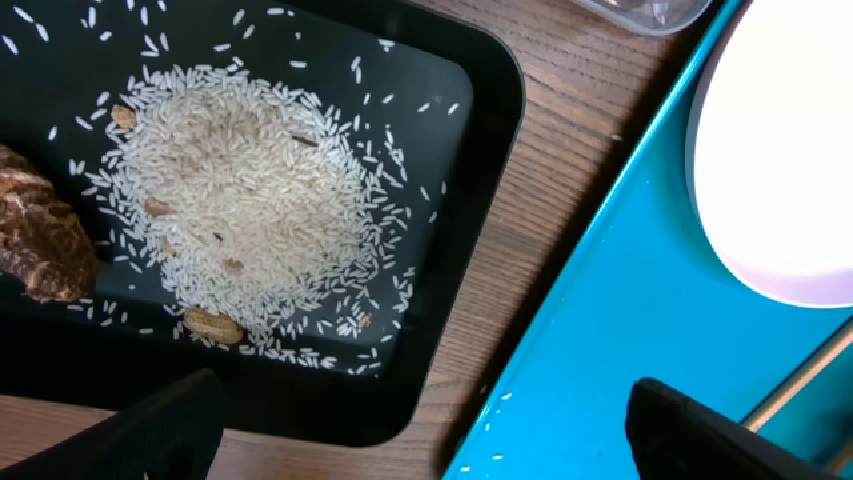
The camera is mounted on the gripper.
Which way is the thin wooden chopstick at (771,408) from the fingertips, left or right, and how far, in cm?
right: 22 centimetres
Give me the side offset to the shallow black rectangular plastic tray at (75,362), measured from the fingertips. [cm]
left: 16 centimetres
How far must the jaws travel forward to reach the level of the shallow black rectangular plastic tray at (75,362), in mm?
83 millimetres
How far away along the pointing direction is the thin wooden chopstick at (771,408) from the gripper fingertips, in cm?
13 centimetres
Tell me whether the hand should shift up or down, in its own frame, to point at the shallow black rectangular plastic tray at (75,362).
down
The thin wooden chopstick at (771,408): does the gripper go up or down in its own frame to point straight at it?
down
